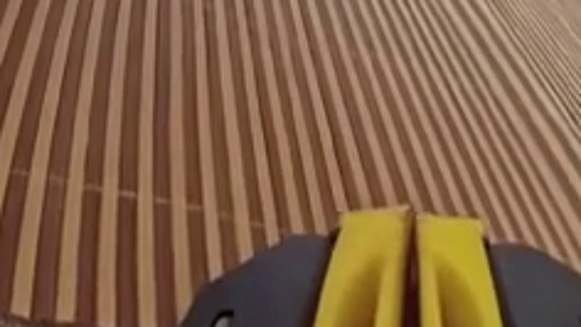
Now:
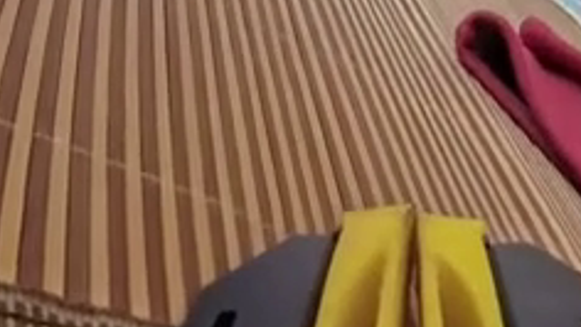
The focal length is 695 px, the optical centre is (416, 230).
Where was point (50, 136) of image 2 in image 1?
[27, 172]
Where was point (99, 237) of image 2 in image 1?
[67, 257]
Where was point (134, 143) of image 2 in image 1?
[110, 165]
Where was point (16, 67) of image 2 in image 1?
out of view
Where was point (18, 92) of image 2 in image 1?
out of view
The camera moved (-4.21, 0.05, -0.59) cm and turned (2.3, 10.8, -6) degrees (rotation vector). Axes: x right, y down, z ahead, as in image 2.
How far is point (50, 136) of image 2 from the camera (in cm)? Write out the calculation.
Match in image 1: (27, 172)
Lens distortion: too large to triangulate
Depth ≈ 14.6 cm
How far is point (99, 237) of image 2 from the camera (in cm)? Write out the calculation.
Match in image 1: (67, 257)
Lens distortion: too large to triangulate
Depth ≈ 13.9 cm
